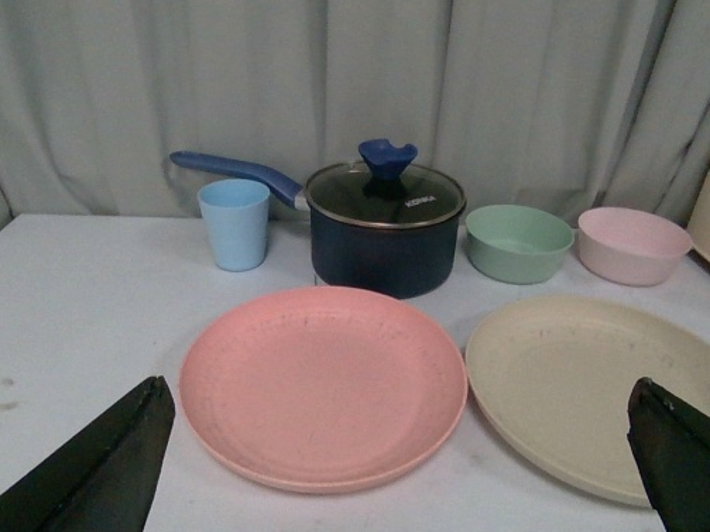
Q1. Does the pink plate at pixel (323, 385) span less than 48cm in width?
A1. Yes.

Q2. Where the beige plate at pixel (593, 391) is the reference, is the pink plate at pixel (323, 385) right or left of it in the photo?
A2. left

